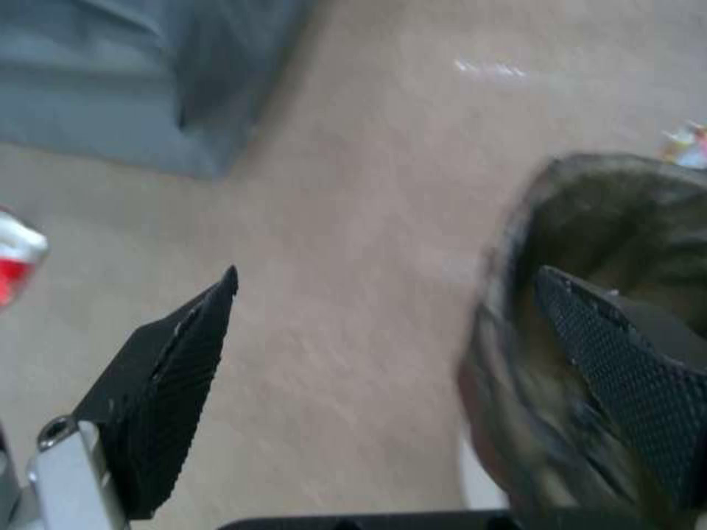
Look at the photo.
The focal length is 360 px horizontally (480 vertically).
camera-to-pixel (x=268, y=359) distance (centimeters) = 49.9
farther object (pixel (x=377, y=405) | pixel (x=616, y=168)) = pixel (x=377, y=405)
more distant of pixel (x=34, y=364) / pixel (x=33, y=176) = pixel (x=33, y=176)
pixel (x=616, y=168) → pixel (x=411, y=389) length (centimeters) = 28.9
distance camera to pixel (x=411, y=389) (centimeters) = 46.7
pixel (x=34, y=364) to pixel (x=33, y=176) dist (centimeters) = 36.3
